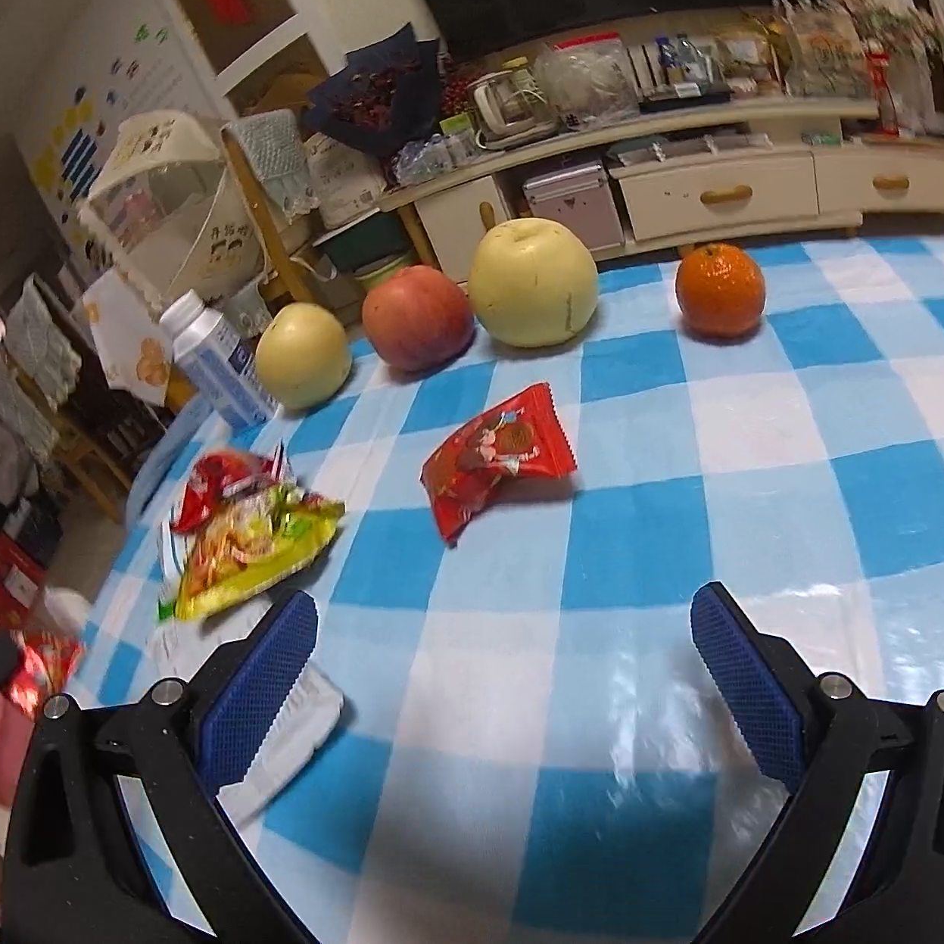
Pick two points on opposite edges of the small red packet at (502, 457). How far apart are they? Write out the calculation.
Real size ≈ 6.5 cm
Edge pixels: (429, 499), (560, 425)
Size in the image = √((560 - 429)² + (499 - 425)²) = 150 px
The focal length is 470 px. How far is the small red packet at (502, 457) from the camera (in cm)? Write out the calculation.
Depth = focal length · real size / size in the image = 470 · 6.5 / 150 = 20.4 cm
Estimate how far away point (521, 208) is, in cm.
115.3
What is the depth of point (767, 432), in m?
0.177
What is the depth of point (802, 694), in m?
0.063
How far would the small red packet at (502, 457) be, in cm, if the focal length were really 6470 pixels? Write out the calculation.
Depth = focal length · real size / size in the image = 6470 · 6.5 / 150 = 280.4 cm
